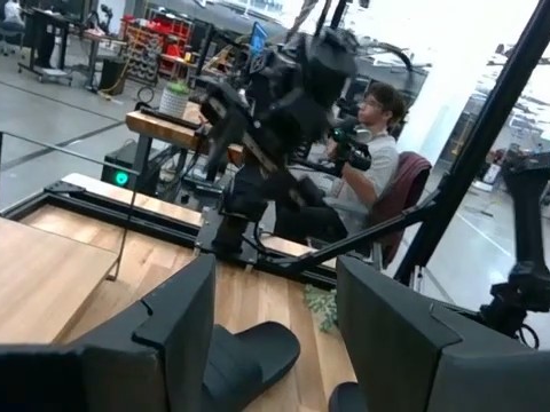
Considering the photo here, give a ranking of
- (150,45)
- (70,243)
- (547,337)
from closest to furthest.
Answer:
(70,243) → (547,337) → (150,45)

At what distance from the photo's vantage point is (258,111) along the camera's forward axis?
467mm

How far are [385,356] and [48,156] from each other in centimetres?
374.7

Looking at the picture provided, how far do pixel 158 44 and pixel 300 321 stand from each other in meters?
4.854

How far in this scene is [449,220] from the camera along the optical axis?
2.395ft

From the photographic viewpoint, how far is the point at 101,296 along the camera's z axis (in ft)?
1.743

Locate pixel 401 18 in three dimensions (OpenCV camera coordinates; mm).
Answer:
(1478, -2202, 4469)

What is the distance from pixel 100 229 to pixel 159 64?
461.0cm

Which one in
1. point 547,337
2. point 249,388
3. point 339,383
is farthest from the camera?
point 547,337

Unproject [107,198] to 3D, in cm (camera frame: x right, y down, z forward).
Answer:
(-36.8, -1.6, 78.6)

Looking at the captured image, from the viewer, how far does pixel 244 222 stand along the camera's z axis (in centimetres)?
74.7

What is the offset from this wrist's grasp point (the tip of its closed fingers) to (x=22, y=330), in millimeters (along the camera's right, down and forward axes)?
(-275, 114, 267)

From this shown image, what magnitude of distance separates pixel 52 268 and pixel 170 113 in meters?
1.663

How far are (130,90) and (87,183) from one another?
4764 mm

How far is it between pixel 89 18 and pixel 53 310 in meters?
5.429

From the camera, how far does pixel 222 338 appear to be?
447 millimetres

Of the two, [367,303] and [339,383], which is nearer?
[367,303]

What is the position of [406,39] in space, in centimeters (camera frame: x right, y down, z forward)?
(154.5, -197.7, 451.4)

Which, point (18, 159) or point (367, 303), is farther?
point (18, 159)

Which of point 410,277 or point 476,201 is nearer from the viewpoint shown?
point 410,277

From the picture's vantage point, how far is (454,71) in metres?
4.426

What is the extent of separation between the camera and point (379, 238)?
74.2 centimetres

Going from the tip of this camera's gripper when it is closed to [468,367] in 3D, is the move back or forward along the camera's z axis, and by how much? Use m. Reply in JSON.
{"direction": "back", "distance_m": 0.060}

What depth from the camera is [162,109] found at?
2013 mm

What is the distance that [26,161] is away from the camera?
2904mm

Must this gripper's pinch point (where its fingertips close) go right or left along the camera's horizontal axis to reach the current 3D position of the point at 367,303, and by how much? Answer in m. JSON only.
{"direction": "right", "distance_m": 0.018}

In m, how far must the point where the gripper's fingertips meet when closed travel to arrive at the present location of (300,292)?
0.654
